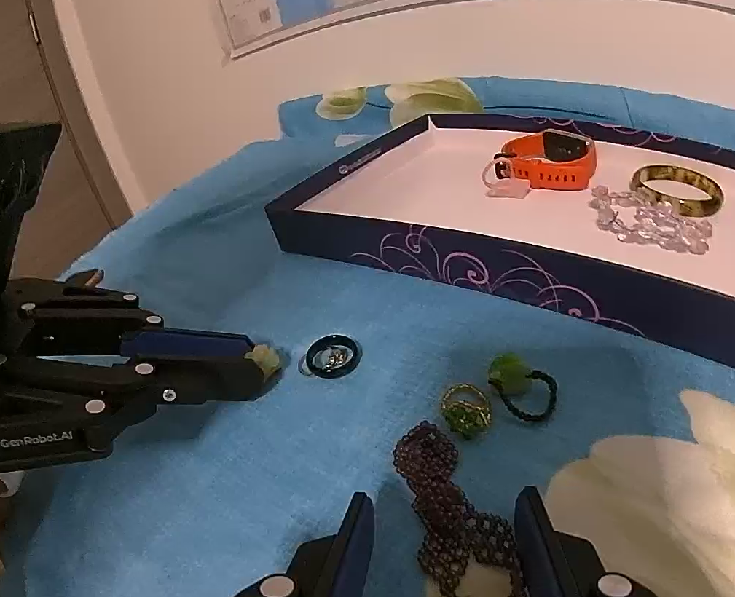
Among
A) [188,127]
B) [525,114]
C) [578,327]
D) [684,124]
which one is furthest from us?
[188,127]

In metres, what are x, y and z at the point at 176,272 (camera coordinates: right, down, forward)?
(-0.145, -0.025, 0.319)

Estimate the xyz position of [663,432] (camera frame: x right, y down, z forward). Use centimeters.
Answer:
(9.5, 4.0, 11.7)

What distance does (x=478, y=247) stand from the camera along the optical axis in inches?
7.21

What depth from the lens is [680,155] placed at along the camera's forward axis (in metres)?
0.245

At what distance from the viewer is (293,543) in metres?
0.125

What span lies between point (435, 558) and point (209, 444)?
4.21 inches

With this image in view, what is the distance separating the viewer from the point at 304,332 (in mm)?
212

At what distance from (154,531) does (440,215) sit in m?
0.225

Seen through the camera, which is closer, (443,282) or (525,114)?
(443,282)

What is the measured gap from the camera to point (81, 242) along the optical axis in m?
1.153

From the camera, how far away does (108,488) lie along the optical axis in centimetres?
16.7

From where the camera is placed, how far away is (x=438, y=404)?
15.4 cm

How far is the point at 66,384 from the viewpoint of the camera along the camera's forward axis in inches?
4.80

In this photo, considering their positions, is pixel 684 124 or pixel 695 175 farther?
pixel 684 124

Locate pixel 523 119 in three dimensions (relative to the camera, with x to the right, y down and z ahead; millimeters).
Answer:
(114, -146, 318)

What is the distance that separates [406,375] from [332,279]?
0.294ft

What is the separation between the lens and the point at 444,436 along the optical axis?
5.53 inches

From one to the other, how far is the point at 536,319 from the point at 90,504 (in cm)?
21.7

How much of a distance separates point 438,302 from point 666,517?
5.20 inches

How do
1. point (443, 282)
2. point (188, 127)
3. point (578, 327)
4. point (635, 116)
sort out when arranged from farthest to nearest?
point (188, 127) > point (635, 116) > point (443, 282) > point (578, 327)

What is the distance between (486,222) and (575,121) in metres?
0.130

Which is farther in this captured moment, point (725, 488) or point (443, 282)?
point (443, 282)
